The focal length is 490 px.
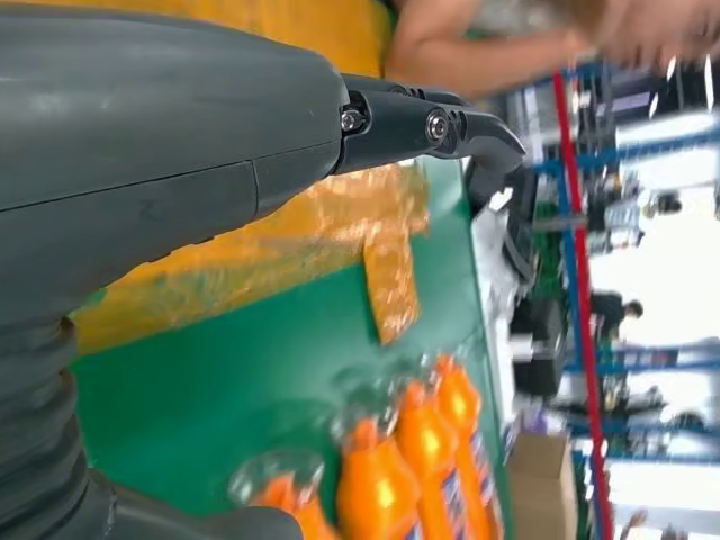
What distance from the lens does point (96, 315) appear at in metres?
0.261

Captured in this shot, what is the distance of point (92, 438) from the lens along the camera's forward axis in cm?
25.3

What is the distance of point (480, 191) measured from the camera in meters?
0.922

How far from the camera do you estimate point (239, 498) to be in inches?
12.97
